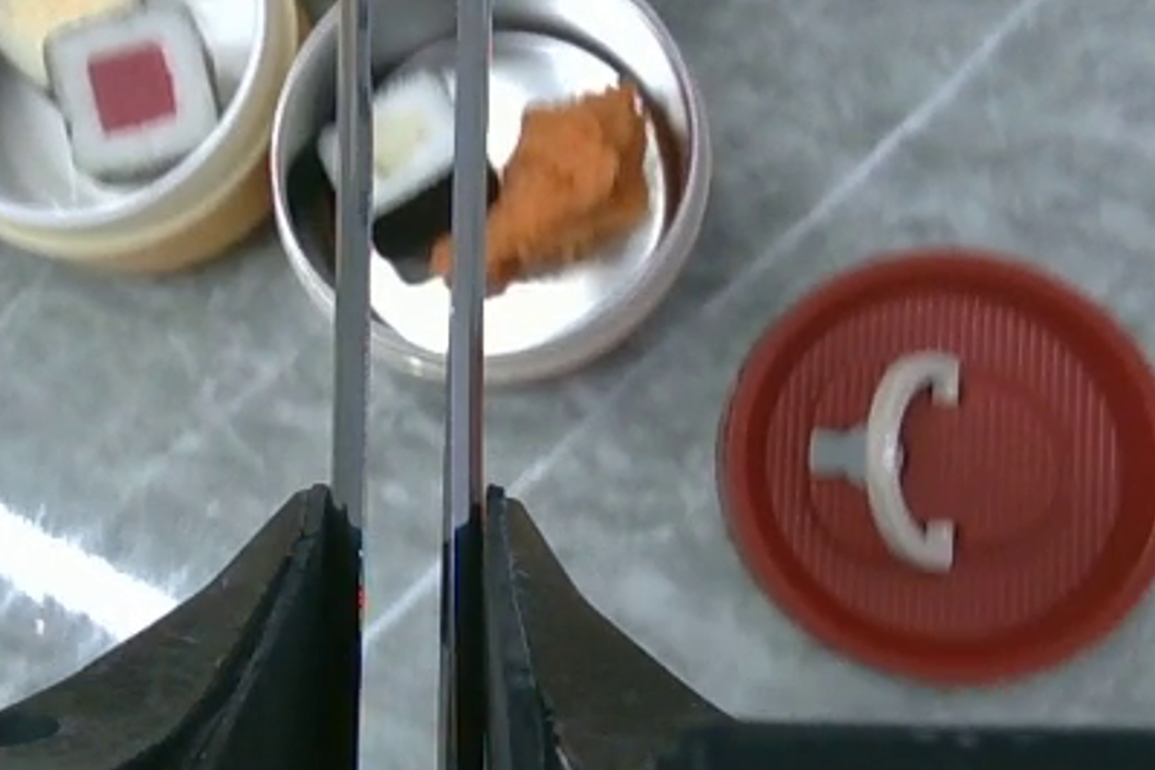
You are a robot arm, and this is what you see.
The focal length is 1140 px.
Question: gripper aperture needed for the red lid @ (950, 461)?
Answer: 11.2cm

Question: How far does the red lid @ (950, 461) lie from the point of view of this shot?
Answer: 29.9cm

